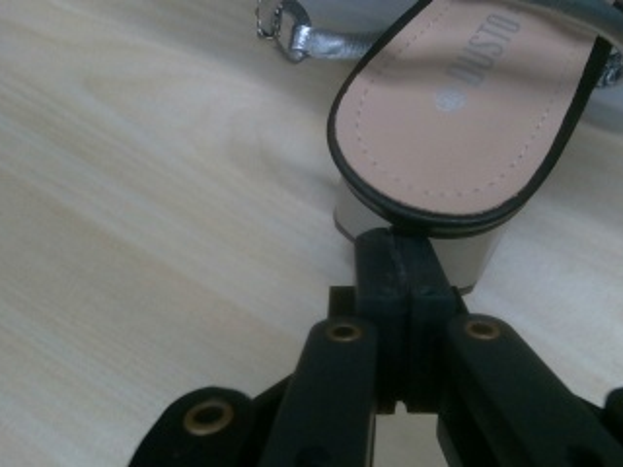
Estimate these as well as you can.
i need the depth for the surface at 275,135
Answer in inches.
I'd estimate 7.0 in.
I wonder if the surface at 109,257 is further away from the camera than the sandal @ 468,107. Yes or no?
Yes.
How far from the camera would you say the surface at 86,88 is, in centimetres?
The depth is 20.0 cm.
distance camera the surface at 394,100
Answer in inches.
It's 3.8 in away.
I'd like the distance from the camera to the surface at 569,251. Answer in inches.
Close to 5.7 in.
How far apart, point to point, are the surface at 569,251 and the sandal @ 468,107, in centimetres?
8.5 cm or so.
